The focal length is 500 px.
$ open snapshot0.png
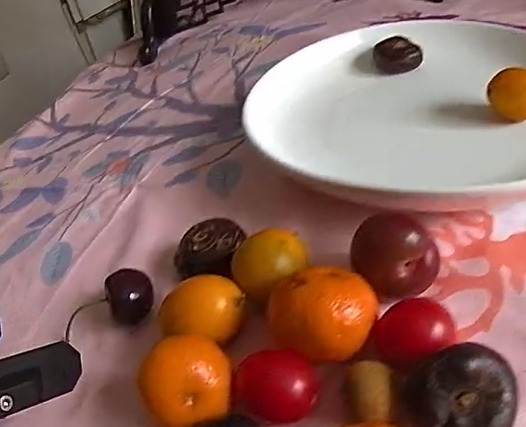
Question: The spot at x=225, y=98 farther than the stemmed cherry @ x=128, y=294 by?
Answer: It's 19.8 cm farther away.

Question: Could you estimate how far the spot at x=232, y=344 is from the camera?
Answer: The spot at x=232, y=344 sits about 22.0 cm away.

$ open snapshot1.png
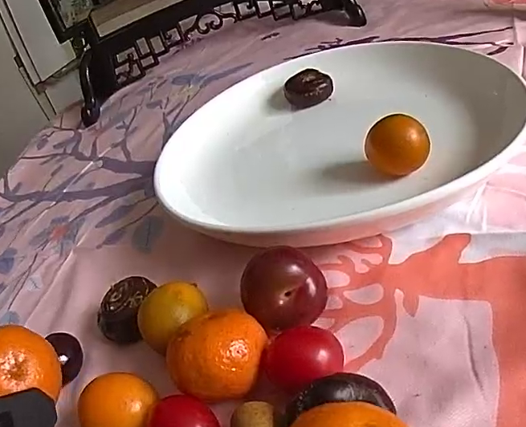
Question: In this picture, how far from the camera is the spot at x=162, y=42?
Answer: The camera is 66.9 cm from the spot at x=162, y=42.

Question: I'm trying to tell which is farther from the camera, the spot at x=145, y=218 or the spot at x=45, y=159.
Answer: It's the spot at x=45, y=159.

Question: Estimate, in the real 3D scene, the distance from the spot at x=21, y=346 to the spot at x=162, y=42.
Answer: They're about 58.1 cm apart.

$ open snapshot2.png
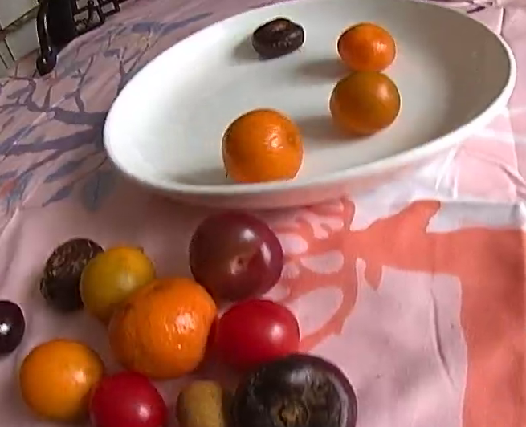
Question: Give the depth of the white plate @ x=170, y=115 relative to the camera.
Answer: 34.3 cm from the camera.

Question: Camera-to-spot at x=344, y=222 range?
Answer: Somewhere near 23.7 cm.

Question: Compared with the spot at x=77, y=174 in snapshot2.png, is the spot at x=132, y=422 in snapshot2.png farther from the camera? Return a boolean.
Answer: False

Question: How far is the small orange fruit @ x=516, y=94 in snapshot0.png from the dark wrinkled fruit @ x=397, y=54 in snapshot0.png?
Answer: About 11.4 cm, straight-line.

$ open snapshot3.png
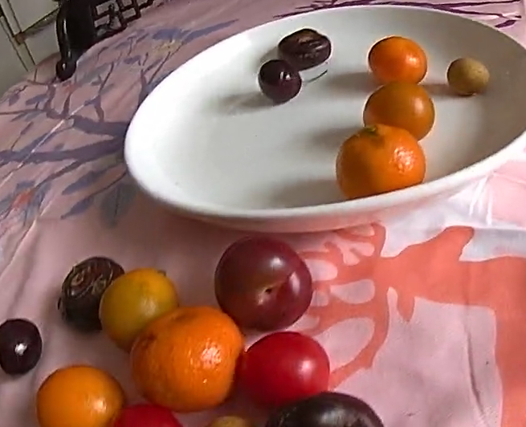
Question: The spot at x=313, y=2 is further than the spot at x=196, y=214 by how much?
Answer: 28.2 cm more distance.

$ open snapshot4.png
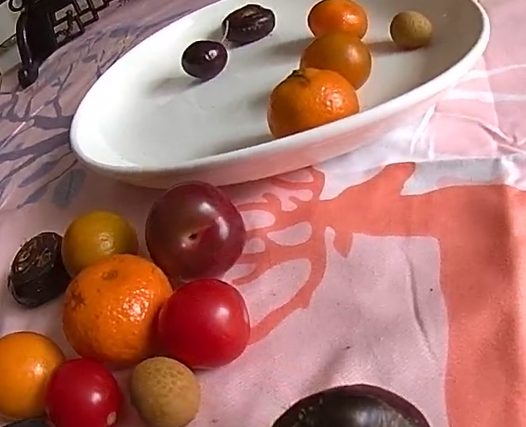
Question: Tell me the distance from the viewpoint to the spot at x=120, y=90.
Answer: 33.9 cm or so.

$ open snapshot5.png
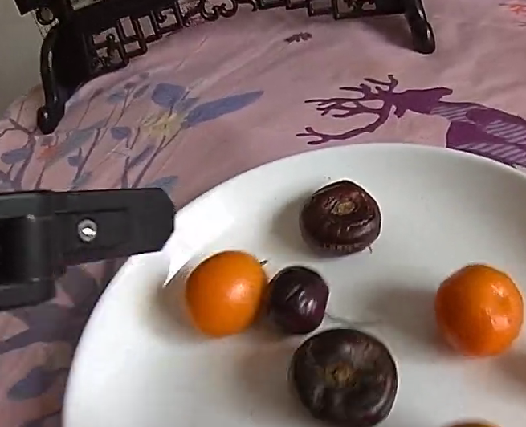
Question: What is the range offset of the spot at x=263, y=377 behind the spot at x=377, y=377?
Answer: That's about 3.4 cm.

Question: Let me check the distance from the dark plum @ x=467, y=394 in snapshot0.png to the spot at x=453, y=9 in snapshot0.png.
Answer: ~50.7 cm

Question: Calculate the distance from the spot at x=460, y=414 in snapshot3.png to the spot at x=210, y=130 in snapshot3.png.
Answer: The distance is about 24.5 cm.

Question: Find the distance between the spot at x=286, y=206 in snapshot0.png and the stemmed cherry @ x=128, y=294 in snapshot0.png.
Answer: Somewhere around 10.6 cm.

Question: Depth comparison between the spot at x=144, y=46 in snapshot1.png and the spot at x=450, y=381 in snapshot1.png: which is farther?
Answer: The spot at x=144, y=46 in snapshot1.png is the farther one.

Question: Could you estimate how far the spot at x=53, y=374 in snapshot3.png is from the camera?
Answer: I'd estimate 18.7 cm.

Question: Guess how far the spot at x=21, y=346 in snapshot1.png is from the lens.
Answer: Roughly 17.0 cm from the viewpoint.

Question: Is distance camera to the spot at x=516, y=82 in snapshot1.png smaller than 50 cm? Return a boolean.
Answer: True

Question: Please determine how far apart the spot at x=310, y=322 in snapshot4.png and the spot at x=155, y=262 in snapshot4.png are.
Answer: Close to 6.5 cm.

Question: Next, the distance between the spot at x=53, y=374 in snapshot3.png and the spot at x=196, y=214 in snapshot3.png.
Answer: My estimate is 9.4 cm.

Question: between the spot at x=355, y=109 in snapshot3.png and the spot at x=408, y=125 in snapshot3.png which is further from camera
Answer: It would be the spot at x=355, y=109 in snapshot3.png.

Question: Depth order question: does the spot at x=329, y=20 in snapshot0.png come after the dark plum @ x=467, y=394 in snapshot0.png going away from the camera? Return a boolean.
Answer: True

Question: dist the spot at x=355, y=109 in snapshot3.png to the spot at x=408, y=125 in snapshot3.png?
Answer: I get 6.6 cm.

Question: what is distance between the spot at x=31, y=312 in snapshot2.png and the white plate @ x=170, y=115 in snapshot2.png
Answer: Best guess: 16.2 cm.

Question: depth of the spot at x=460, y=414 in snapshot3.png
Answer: Maybe 15.2 cm.

